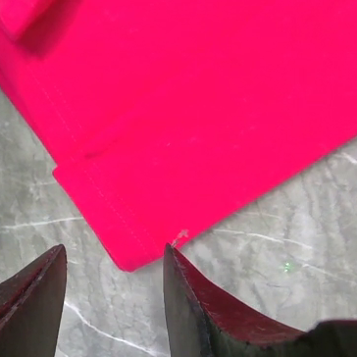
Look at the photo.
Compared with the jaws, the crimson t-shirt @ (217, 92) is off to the right.
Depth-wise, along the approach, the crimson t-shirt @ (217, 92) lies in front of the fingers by 82 mm.
